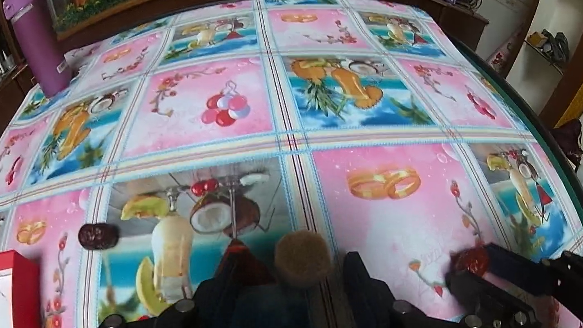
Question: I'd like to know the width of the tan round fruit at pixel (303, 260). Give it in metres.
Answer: 0.024 m.

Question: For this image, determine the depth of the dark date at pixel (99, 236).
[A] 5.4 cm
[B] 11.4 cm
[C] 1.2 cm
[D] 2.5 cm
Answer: B

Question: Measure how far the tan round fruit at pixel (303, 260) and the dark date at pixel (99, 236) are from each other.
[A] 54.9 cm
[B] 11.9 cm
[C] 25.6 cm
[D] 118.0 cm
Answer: B

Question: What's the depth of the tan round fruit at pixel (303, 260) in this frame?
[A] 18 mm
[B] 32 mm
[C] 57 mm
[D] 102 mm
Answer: D

